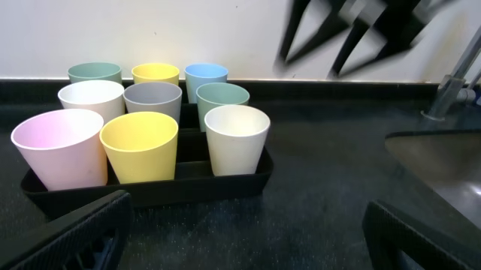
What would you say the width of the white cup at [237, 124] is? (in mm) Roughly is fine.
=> 64 millimetres
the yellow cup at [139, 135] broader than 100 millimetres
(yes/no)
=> no
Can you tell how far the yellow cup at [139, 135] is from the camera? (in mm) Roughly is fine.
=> 281 millimetres
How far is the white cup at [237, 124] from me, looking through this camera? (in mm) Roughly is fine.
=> 316 millimetres
